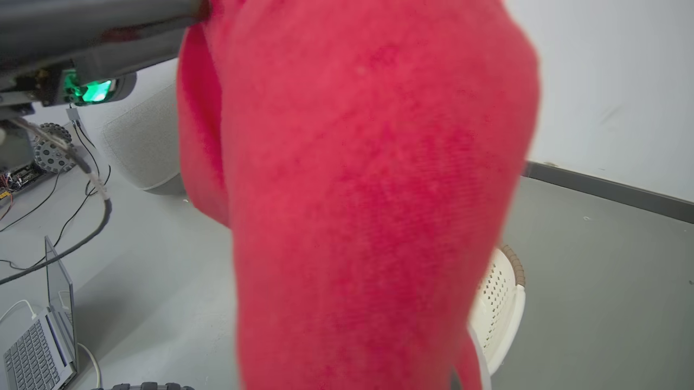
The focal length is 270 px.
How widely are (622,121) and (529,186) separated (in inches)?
9.63

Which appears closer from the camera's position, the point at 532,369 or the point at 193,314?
the point at 532,369

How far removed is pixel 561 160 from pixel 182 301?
0.885 m

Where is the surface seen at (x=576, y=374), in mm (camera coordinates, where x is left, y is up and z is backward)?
(-325, -257, -357)

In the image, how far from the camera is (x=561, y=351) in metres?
0.381

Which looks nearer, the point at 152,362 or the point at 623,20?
the point at 623,20

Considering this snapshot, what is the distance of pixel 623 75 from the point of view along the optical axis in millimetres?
358

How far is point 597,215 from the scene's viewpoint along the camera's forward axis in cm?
51.5

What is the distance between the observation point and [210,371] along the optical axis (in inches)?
19.45

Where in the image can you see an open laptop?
(37, 346)

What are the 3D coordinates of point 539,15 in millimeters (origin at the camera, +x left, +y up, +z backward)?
(-290, 267, -384)

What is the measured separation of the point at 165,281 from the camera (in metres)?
0.689

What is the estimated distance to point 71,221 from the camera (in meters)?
0.949

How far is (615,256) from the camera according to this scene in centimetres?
45.3

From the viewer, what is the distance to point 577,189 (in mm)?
516

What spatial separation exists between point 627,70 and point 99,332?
1.148 m

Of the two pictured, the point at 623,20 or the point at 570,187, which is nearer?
the point at 623,20

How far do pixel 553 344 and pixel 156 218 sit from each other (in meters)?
1.097
